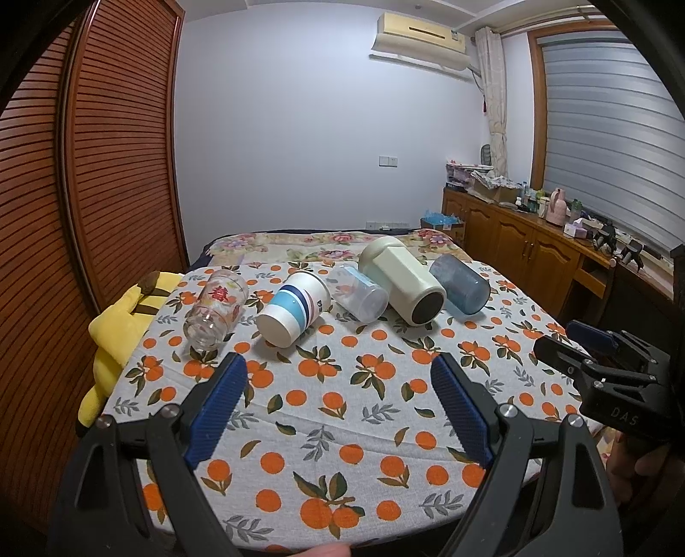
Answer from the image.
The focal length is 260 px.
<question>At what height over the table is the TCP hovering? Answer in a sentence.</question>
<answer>The fingertips are 127 mm off the table.</answer>
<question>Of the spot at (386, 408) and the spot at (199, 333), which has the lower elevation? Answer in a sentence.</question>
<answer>The one that's lower is the spot at (386, 408).</answer>
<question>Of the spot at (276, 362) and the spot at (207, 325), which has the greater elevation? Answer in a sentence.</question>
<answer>Of the spot at (276, 362) and the spot at (207, 325), the spot at (207, 325) is higher.</answer>
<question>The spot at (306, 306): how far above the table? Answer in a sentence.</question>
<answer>Measured up from the table, the spot at (306, 306) is at 45 mm.</answer>
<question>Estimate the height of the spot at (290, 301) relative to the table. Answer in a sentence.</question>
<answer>Relative to the table, the height of the spot at (290, 301) is 54 mm.</answer>
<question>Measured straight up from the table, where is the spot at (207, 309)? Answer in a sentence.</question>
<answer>Relative to the table, the height of the spot at (207, 309) is 51 mm.</answer>
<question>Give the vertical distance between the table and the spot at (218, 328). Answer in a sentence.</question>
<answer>Relative to the table, the height of the spot at (218, 328) is 32 mm.</answer>
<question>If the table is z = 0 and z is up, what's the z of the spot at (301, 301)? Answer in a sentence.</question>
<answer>The spot at (301, 301) is 52 mm above the table.</answer>
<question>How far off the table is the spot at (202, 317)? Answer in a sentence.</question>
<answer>Relative to the table, the height of the spot at (202, 317) is 46 mm.</answer>
